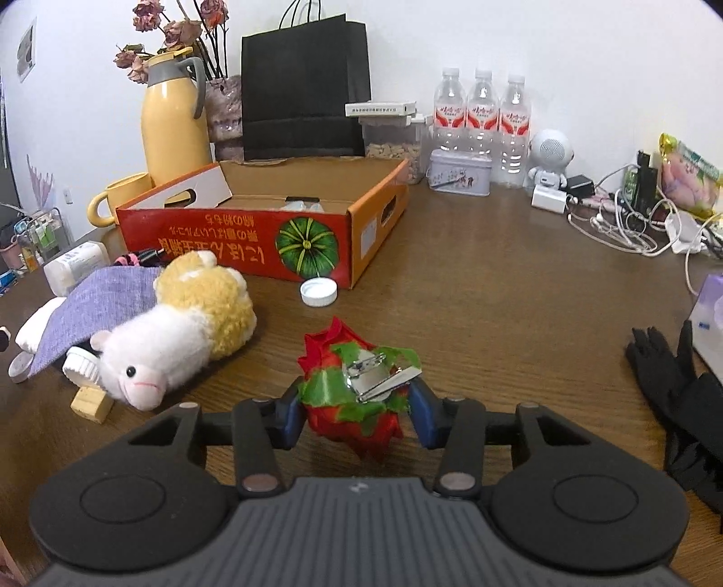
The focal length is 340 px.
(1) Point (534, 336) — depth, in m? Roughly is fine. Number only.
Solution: 0.23
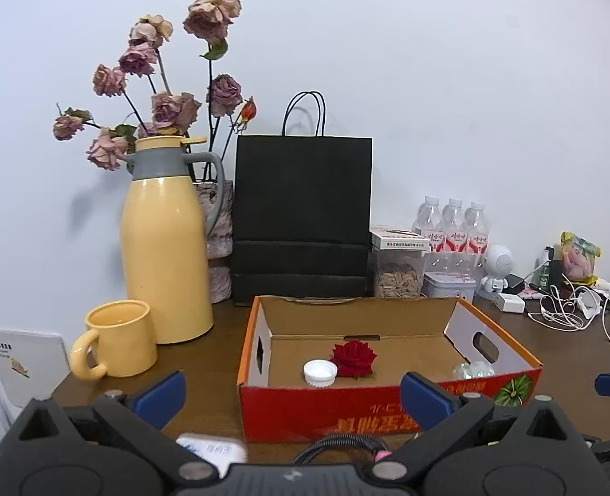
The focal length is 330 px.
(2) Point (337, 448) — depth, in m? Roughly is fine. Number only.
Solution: 0.27
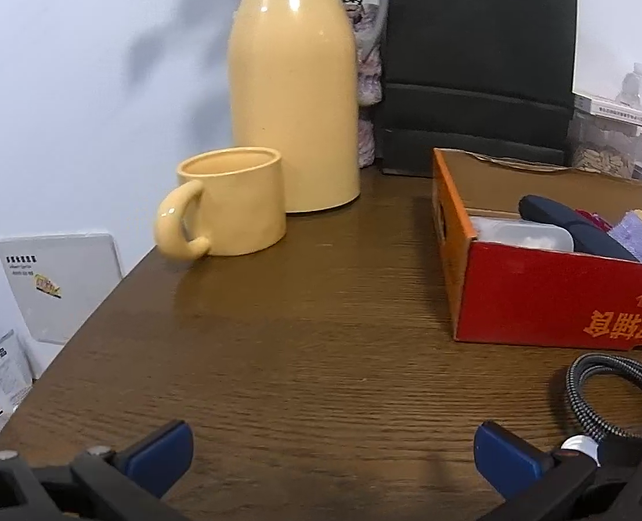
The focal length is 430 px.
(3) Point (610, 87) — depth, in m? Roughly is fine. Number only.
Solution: 0.55
